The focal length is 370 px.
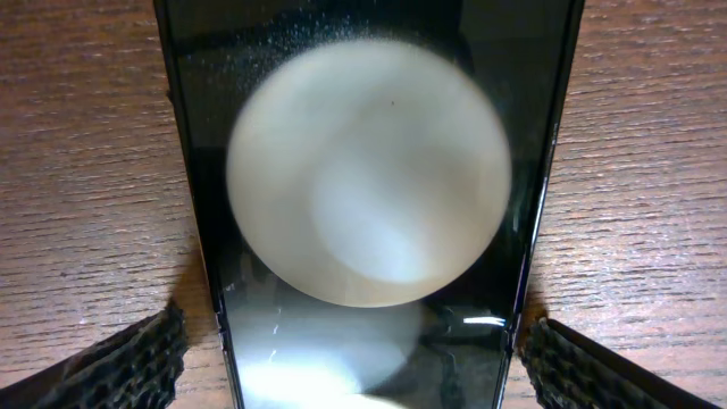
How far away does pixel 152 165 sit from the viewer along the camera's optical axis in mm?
80

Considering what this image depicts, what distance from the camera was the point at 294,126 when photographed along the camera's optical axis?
0.243 ft

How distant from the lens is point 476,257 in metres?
0.087

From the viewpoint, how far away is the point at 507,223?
0.084 metres

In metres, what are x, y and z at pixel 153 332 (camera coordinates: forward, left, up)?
(0.081, 0.047, -0.028)

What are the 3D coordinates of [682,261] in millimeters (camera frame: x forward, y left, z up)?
(88, -77, -14)

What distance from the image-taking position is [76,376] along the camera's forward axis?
0.062m

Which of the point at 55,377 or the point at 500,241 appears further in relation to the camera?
the point at 500,241

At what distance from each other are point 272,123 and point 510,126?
0.160 ft

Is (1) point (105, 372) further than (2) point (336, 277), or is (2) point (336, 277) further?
(2) point (336, 277)

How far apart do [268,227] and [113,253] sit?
0.040 m

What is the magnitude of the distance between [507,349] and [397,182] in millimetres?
58

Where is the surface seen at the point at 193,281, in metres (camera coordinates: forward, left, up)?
(0.091, 0.042, -0.019)

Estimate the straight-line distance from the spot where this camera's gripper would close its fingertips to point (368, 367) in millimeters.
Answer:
12

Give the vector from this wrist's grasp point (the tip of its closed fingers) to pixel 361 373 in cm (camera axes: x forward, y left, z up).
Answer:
(0.7, 0.0, -1.3)

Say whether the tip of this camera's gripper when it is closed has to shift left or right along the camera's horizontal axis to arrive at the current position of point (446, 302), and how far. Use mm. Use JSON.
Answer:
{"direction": "right", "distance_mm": 22}

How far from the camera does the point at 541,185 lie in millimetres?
81

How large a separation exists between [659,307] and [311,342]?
0.090m

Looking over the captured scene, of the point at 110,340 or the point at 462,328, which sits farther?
the point at 462,328

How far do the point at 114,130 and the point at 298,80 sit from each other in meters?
0.041

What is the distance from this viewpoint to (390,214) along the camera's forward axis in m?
0.082

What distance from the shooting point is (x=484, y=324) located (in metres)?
0.095

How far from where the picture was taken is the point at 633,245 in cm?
8.7

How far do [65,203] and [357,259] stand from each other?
0.223ft
